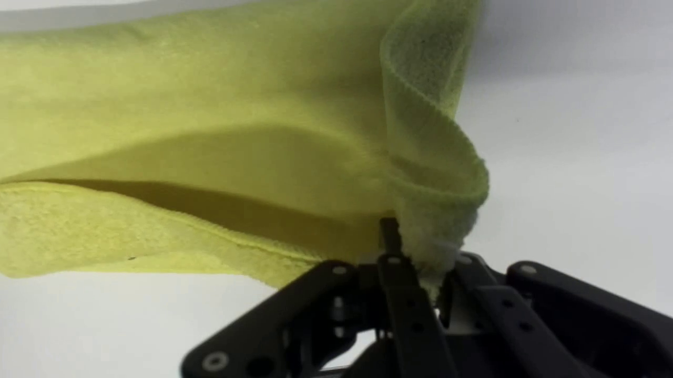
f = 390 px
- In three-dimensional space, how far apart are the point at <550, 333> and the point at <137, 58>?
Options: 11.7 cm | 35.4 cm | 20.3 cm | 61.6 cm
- 20.3 cm
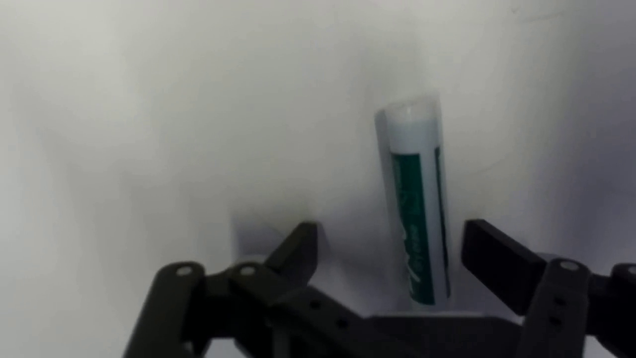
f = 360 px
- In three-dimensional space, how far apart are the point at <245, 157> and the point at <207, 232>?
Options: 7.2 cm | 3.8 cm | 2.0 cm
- 3.8 cm
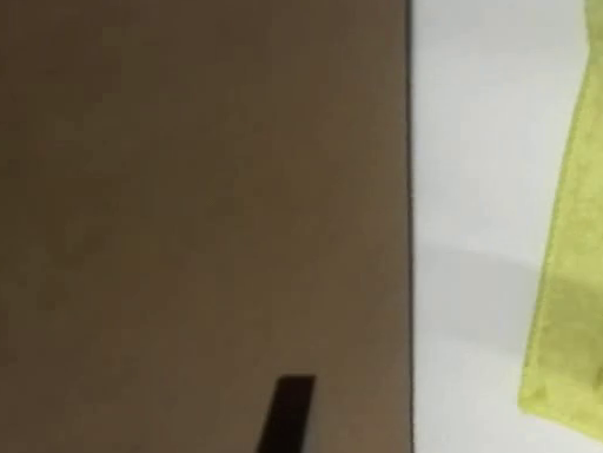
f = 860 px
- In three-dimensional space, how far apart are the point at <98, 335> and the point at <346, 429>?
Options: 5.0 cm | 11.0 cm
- 11.0 cm
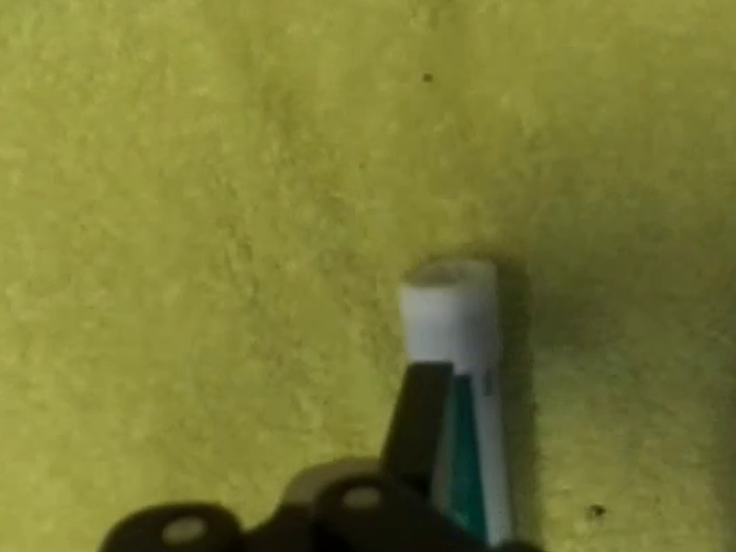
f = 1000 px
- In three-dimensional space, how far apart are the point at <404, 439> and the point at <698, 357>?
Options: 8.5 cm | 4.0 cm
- 8.5 cm
